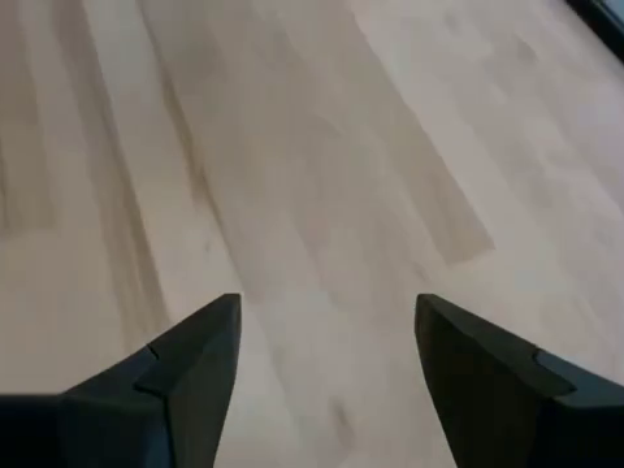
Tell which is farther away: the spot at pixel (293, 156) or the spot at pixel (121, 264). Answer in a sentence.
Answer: Between the spot at pixel (293, 156) and the spot at pixel (121, 264), the object deeper in the scene is the spot at pixel (293, 156).
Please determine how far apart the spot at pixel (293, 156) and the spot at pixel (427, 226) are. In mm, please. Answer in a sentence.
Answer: The 3D distance between the spot at pixel (293, 156) and the spot at pixel (427, 226) comes to 111mm.
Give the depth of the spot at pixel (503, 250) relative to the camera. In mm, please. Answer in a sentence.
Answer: The spot at pixel (503, 250) is at a depth of 322mm.
